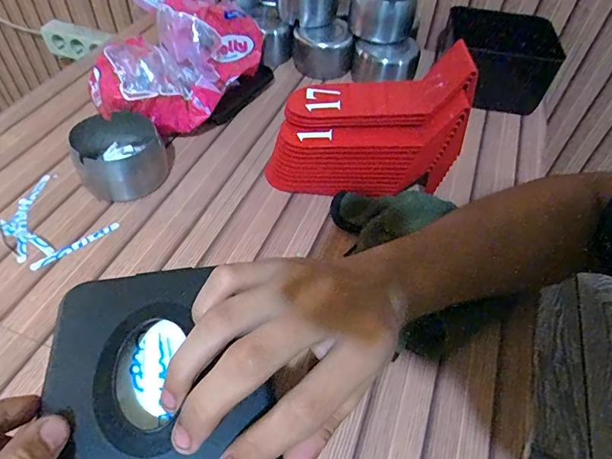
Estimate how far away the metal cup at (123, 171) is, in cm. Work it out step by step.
Endpoints: (70, 156), (168, 157)
Actual size ≈ 9.8 cm
Apparent size = √((168 - 70)² + (157 - 156)²) = 98 px
Focal length ≈ 430 px
Depth = focal length · actual size / apparent size = 430 · 9.8 / 98 = 43.0 cm
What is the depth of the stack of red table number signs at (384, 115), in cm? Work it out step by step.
Endpoints: (265, 170), (471, 108)
Actual size ≈ 20.6 cm
Apparent size = √((471 - 265)² + (170 - 108)²) = 215 px
Depth = focal length · actual size / apparent size = 430 · 20.6 / 215 = 41.2 cm
